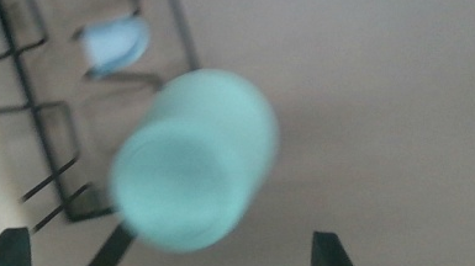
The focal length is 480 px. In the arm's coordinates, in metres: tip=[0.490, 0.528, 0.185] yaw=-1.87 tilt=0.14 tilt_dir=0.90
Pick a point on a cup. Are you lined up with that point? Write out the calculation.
Cup: at (194, 160)
Where the gripper would land: (192, 203)
Gap right in the image ≈ 0.001 m
Gap up in the image ≈ 0.018 m
Image right, in the arm's axes = (cos(yaw), sin(yaw)) = (cos(-1.87), sin(-1.87)) = (-0.295, -0.956)
Image up, in the arm's axes = (-sin(yaw), cos(yaw)) = (0.956, -0.295)
Move = gap right * image right + gap up * image up = 0.001 * (-0.295, -0.956) + 0.018 * (0.956, -0.295) = (0.017, -0.006) m
New position = tip + move = (0.490, 0.528) + (0.017, -0.006) = (0.507, 0.522) m
Length of the move = sqrt(0.017^2 + (-0.006)^2) = 0.018 m
Lined up (within 0.02 m)? 0.018 < 0.02, so yes
